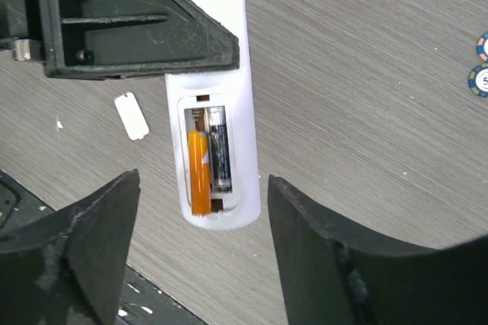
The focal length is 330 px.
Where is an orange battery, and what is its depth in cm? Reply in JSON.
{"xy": [196, 137], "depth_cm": 16.4}
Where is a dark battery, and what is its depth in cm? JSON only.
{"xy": [216, 119], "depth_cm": 16.3}
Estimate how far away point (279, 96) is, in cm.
40.6
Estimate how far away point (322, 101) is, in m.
0.399
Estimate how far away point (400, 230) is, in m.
0.383
